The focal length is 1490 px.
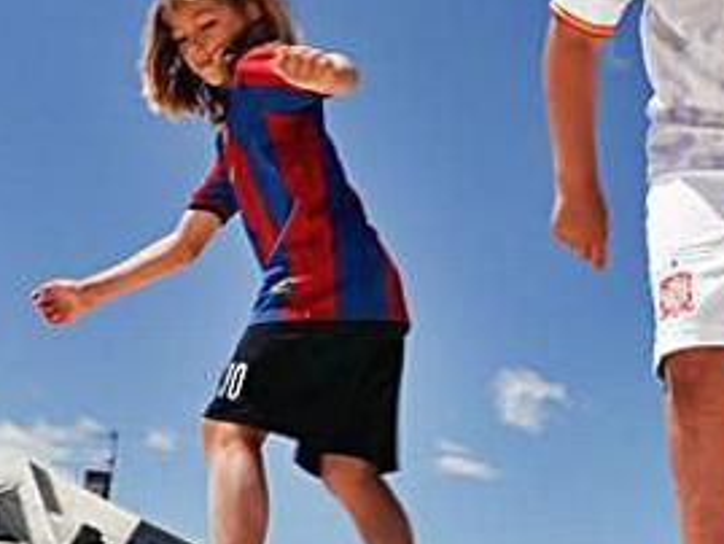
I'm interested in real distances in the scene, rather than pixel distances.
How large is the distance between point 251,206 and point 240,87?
0.98ft

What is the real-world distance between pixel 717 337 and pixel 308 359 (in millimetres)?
1120

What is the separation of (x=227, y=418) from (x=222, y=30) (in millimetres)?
1066

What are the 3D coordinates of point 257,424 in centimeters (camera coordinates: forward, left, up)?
(334, 23, -34)

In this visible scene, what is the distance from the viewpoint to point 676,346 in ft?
8.60

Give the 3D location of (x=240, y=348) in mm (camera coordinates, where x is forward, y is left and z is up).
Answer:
(3489, 279, -178)

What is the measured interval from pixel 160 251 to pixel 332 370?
2.66ft

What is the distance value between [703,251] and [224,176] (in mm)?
1665

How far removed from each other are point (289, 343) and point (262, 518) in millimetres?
416

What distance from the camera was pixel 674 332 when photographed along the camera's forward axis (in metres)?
2.64

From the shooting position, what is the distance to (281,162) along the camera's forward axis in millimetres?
3676

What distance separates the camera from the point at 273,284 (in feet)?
11.7

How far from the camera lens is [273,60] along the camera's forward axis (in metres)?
3.40

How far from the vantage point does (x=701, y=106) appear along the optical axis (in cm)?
284

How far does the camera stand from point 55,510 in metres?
43.9

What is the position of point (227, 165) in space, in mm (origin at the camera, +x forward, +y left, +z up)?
(3836, 340, 272)

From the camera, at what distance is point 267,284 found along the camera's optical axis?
141 inches

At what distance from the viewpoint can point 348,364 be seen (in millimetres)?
3436
